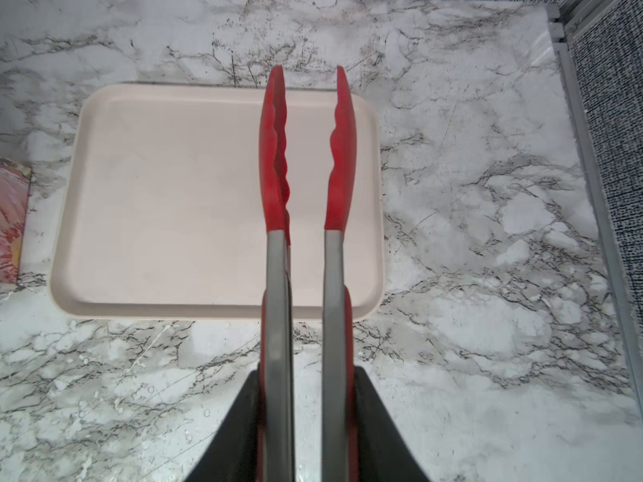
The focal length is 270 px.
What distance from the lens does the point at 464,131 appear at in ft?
1.03

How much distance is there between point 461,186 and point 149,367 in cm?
35.2

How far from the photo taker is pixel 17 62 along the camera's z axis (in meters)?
0.27

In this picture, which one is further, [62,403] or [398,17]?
[398,17]

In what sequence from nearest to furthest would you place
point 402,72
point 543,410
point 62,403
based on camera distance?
point 62,403 → point 543,410 → point 402,72

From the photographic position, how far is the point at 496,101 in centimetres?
32.5

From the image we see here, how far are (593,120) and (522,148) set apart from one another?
0.546 ft

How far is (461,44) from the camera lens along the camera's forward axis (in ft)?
1.10

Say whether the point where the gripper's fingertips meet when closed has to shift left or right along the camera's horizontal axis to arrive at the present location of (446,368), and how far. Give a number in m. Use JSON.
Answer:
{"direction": "right", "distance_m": 0.122}

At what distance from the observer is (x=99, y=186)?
0.843 ft

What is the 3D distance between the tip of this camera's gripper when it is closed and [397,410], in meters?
0.20

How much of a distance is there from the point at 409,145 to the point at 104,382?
1.213ft

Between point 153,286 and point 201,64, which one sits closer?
point 153,286

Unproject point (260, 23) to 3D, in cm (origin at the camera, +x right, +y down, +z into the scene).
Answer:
(-7.4, -24.2, 31.1)

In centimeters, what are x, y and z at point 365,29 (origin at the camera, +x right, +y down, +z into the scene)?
(5.2, -23.9, 32.5)

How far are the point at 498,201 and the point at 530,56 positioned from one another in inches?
7.36

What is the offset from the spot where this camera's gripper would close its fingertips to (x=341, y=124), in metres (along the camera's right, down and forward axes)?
(0.014, -0.095, 0.021)

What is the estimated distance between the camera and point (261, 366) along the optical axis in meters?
0.09

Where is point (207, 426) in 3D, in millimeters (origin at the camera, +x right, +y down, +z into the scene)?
(-101, 152, 235)

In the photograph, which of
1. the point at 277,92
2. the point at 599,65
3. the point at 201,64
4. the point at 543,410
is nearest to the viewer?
the point at 277,92

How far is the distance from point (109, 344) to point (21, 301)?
0.09 m

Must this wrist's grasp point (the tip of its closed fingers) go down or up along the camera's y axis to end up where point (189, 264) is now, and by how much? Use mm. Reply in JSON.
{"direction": "up", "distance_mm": 27}

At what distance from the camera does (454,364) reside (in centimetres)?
26.8

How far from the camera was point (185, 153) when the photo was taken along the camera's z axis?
0.27 meters

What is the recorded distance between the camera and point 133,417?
0.23 meters

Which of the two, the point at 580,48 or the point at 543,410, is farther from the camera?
the point at 580,48

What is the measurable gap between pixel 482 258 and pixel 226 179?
0.28m
